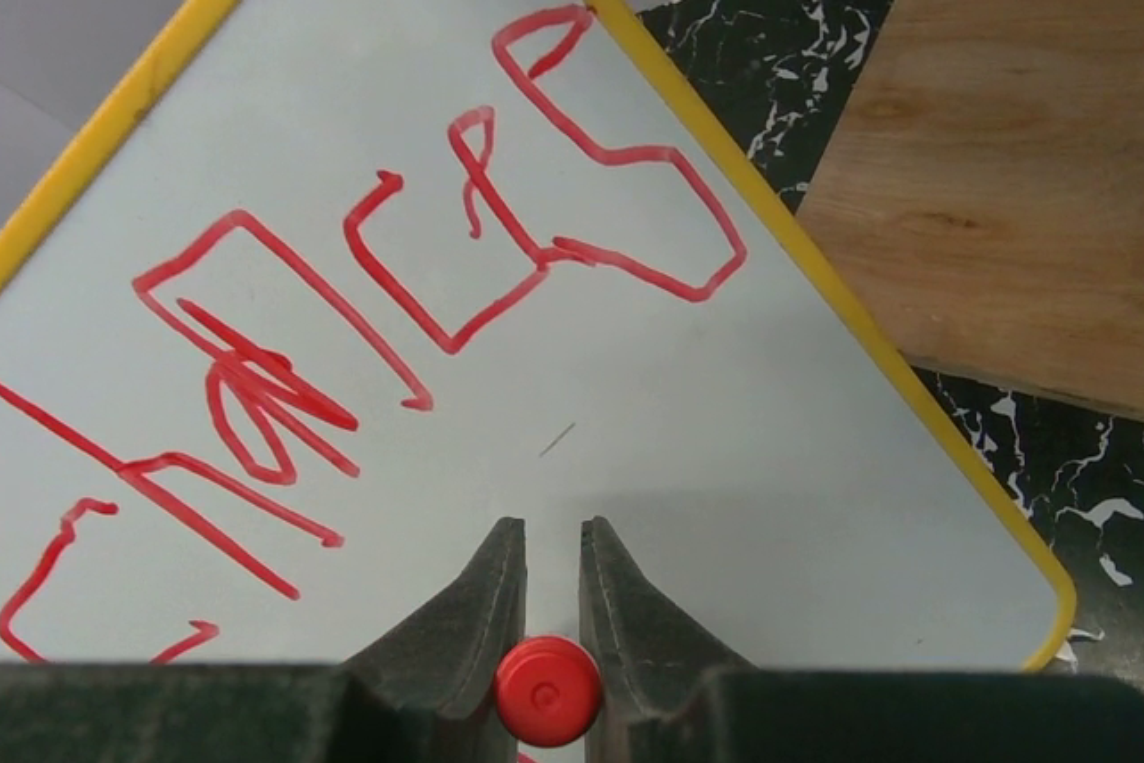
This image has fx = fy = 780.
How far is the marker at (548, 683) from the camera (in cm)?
8.4
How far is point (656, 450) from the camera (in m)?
0.18
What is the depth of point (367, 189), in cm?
15.0
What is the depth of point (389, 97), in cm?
14.4
